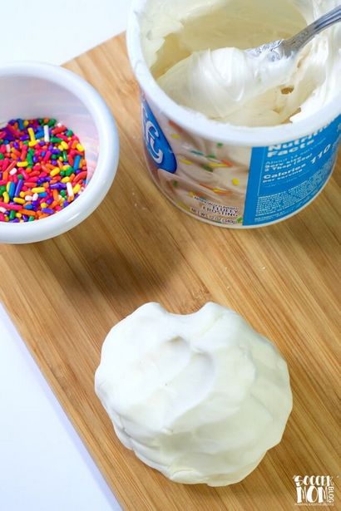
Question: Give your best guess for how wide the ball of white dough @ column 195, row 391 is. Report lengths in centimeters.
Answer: about 8.9 centimeters

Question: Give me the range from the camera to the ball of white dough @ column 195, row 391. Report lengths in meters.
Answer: about 0.548 meters

